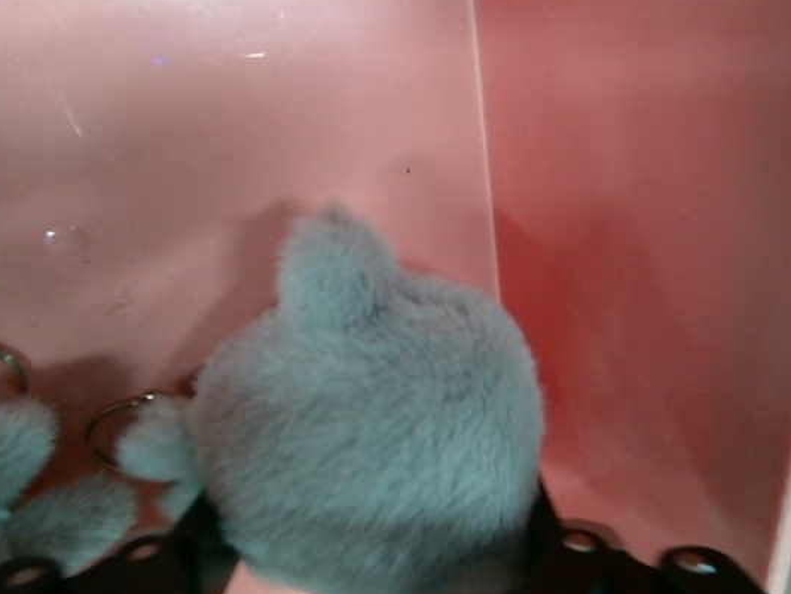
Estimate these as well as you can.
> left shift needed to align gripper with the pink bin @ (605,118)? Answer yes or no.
no
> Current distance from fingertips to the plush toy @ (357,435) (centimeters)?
~6.0 cm
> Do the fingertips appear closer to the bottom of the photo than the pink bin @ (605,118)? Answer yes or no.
yes
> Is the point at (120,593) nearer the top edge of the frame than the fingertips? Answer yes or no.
no
